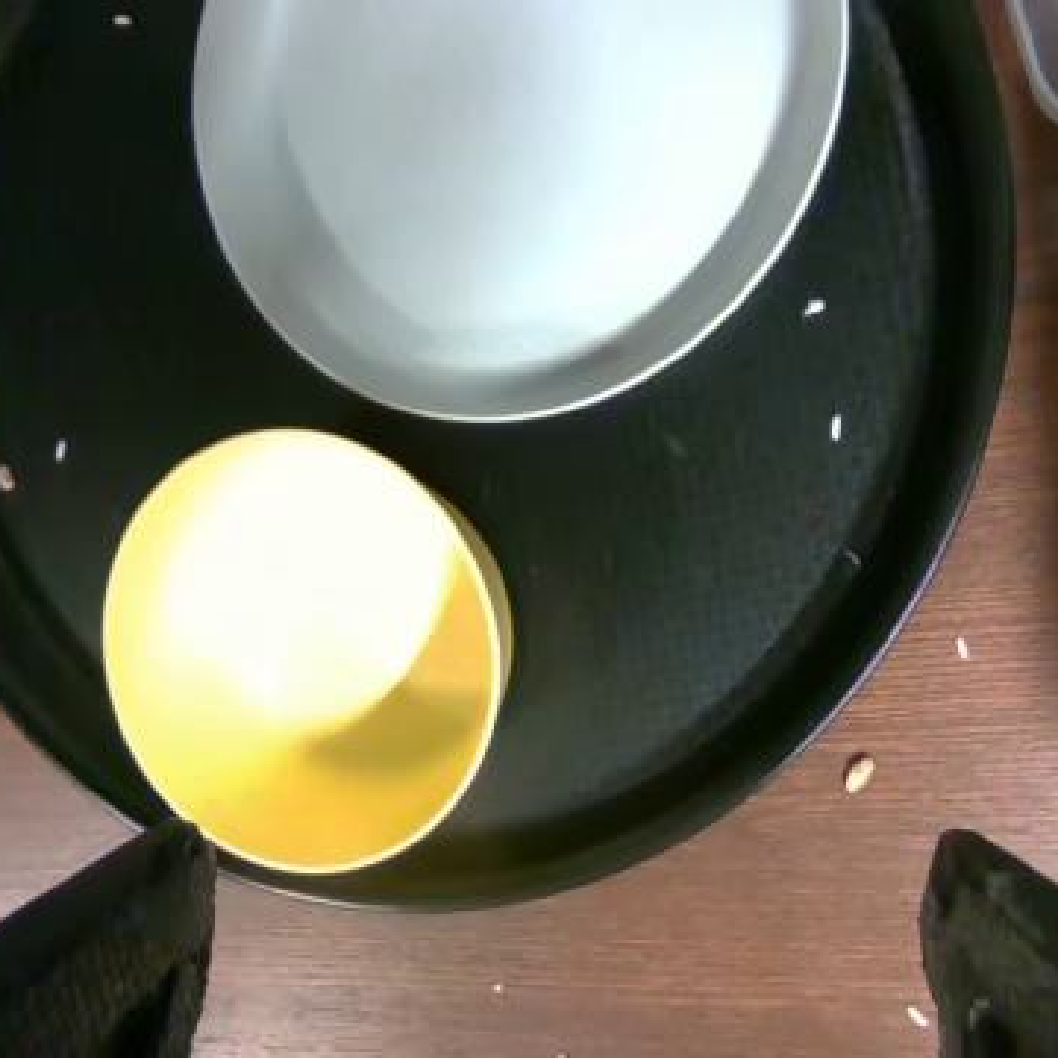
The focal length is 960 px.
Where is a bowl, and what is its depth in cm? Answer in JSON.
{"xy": [307, 627], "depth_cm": 30.0}
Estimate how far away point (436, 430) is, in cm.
29.2
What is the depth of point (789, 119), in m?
0.25
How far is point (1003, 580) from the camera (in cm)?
25.3
